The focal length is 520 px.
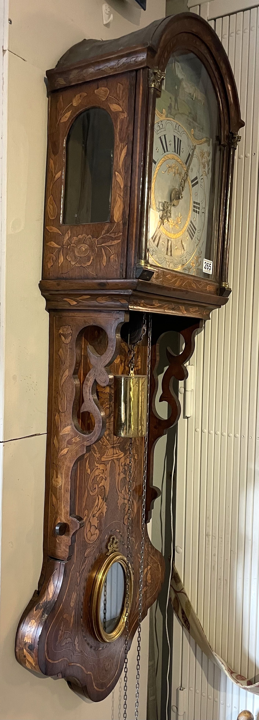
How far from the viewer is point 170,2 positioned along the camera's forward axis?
1.41 meters

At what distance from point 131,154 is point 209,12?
78 centimetres

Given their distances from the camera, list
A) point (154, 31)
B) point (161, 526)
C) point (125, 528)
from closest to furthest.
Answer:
point (154, 31)
point (125, 528)
point (161, 526)

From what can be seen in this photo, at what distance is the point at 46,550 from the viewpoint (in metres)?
1.03

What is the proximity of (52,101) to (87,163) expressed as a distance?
0.15 meters

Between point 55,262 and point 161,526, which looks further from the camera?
point 161,526

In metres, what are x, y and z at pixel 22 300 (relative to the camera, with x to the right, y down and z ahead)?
(-0.19, -0.11, 0.93)

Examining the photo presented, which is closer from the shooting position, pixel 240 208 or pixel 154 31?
pixel 154 31

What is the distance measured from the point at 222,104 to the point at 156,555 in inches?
42.3

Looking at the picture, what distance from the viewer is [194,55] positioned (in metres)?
0.99

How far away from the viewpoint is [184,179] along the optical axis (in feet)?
3.34

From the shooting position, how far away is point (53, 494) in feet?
3.34

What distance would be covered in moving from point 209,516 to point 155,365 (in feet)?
1.50

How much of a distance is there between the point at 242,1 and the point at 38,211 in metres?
0.84

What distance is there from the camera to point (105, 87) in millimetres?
885

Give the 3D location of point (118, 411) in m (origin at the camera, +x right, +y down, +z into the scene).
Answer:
(-0.02, 0.10, 1.01)

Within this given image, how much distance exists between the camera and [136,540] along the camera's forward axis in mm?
1263

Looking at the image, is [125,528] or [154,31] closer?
[154,31]

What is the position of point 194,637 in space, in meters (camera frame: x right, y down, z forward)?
(0.18, 0.76, 1.42)

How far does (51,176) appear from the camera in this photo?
0.96 metres

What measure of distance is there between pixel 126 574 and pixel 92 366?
21.5 inches

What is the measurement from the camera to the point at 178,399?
1.32 m

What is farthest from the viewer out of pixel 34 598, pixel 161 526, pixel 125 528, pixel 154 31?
pixel 161 526
